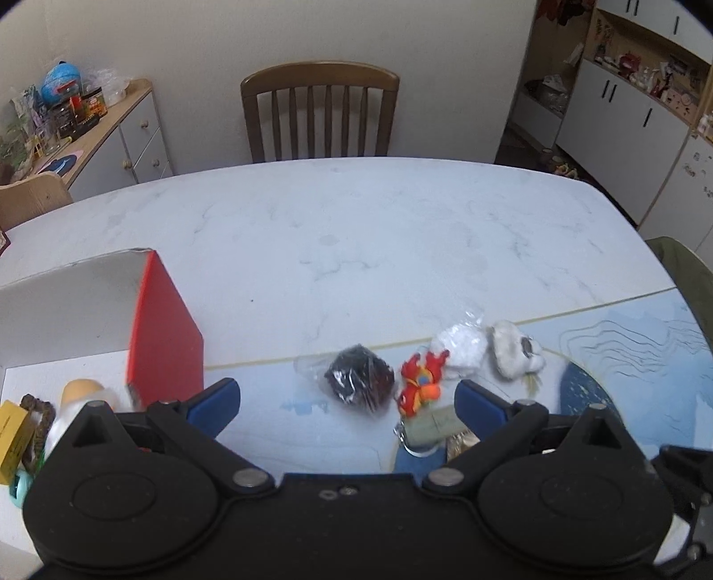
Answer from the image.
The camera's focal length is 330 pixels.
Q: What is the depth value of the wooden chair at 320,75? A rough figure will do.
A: 77 cm
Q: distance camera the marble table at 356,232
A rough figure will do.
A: 36 cm
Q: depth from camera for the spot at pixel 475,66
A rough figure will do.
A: 89 cm
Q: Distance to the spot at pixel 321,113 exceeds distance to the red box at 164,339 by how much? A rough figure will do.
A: 71 cm
